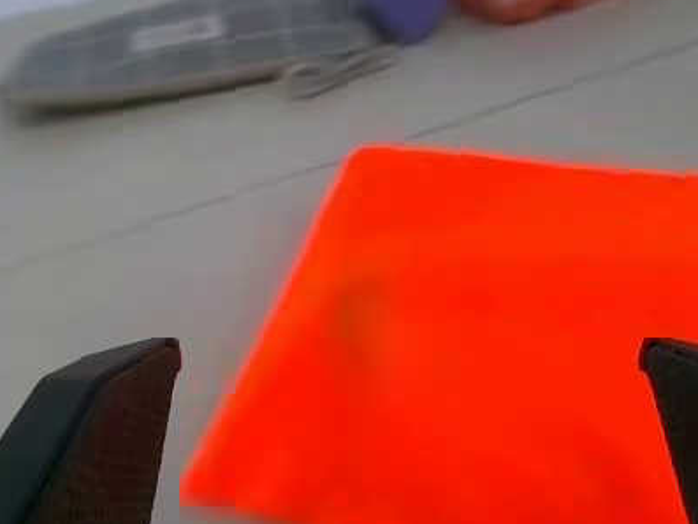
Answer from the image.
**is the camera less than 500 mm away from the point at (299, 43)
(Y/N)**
Y

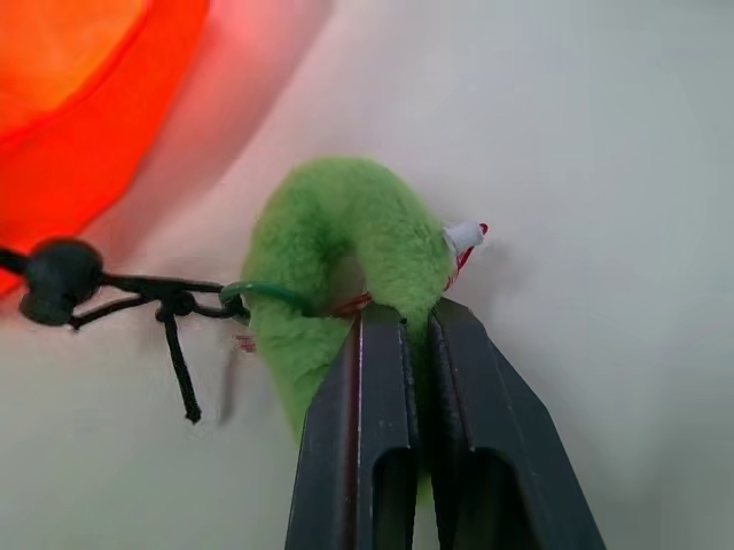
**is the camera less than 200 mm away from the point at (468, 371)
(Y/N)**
Y

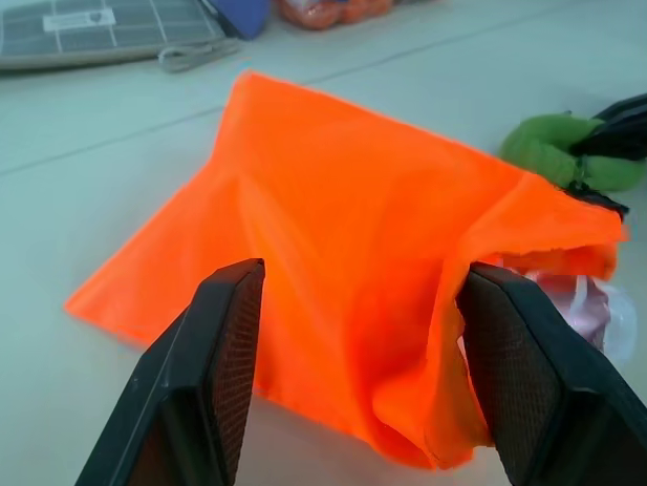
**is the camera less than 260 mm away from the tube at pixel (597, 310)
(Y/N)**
Y

